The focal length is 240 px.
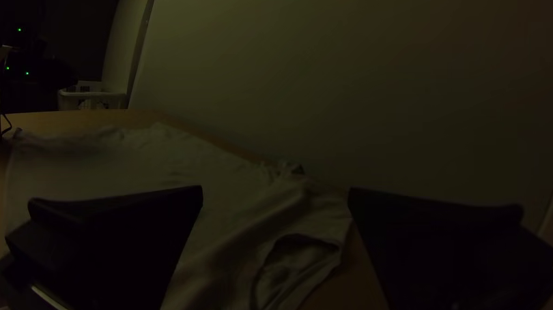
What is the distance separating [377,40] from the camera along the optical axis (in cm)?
47.1

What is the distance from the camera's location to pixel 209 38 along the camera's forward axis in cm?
71.8

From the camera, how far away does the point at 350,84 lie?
0.530 metres

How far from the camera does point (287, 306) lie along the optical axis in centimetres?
20.7

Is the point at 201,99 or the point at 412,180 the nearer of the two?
the point at 412,180

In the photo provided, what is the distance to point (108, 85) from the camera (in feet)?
4.074

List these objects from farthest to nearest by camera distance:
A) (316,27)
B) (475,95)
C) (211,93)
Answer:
(211,93) > (316,27) > (475,95)

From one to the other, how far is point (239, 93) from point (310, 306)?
61.4 cm

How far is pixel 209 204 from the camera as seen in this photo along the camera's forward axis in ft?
1.177

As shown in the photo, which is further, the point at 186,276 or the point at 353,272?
the point at 353,272

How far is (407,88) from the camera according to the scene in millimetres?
465

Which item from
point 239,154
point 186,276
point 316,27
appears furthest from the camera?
point 239,154

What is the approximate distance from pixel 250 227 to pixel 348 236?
165 mm

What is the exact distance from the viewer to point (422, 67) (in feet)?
1.427

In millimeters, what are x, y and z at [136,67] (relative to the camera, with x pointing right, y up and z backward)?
(-787, 471, -1075)

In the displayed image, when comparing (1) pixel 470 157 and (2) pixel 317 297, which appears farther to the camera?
(1) pixel 470 157

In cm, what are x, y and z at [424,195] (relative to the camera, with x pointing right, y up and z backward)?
(36.0, -10.8, -48.8)

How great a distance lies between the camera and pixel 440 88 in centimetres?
42.5

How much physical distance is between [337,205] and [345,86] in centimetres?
28.4

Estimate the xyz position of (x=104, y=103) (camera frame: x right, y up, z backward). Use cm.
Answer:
(-96.8, 26.4, -103.9)

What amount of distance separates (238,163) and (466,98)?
568mm

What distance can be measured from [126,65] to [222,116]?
0.857 m

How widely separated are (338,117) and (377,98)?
0.111 metres
